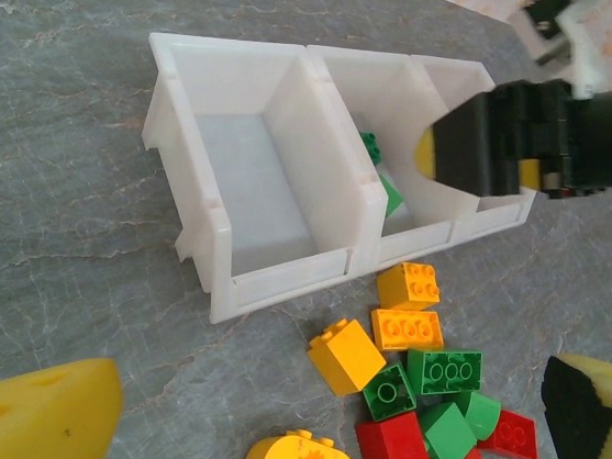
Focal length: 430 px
- When the green lego @ column 449, row 437 and the small orange-yellow rectangular plastic brick @ column 344, row 354 are slid together sideways, which edge of the green lego @ column 449, row 437 makes contact, left or right?
= left
- If the green lego @ column 449, row 437 started tipping sideways toward the small orange-yellow rectangular plastic brick @ column 344, row 354, which side of the green lego @ column 449, row 437, right or left as the camera sees it, would need a brace?
= left
- Seen from the wrist camera, if the arm fetches the green brick @ column 388, row 393 and brings it back to the gripper's starting point, is the trip back a move to the left?
= yes
- If you spun the picture half a turn, which of the small orange-yellow rectangular plastic brick @ column 344, row 354 or the green lego @ column 449, row 437 would sit lower in the frame?
= the small orange-yellow rectangular plastic brick
